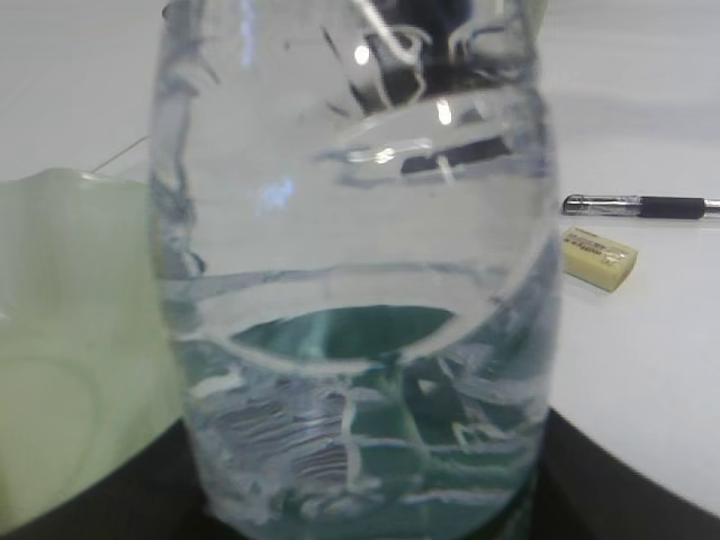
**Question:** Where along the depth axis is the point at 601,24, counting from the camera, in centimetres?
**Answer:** 53.6 cm.

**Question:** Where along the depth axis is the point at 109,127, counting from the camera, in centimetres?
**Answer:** 42.7 cm.

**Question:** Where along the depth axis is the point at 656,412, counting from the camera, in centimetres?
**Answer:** 20.3 cm.

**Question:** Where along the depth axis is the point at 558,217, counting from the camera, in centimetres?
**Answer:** 29.9 cm.

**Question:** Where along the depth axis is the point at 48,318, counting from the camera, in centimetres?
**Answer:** 25.5 cm.

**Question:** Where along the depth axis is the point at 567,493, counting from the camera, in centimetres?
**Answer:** 7.1 cm.

